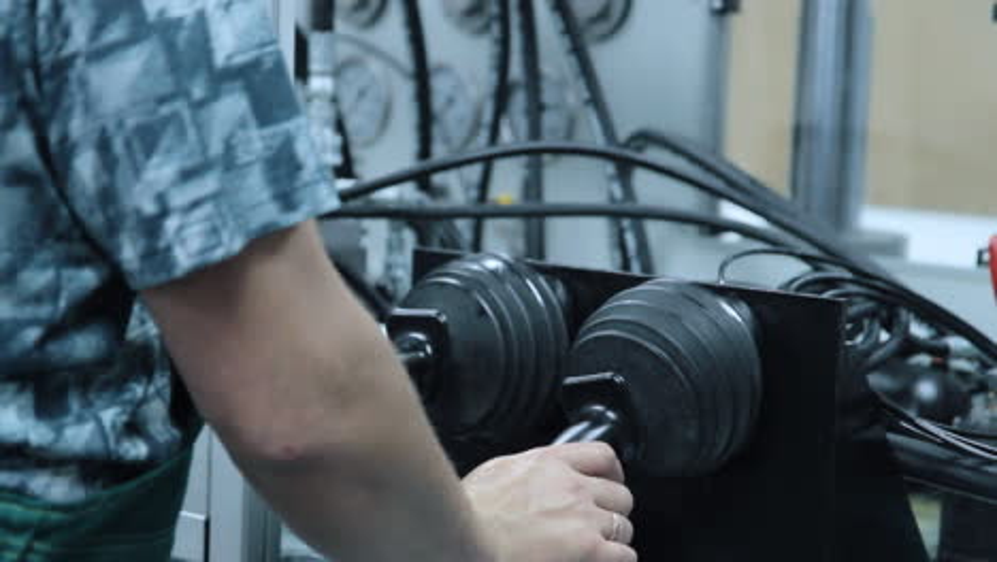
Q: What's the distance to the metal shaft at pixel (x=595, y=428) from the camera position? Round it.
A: 48 inches.
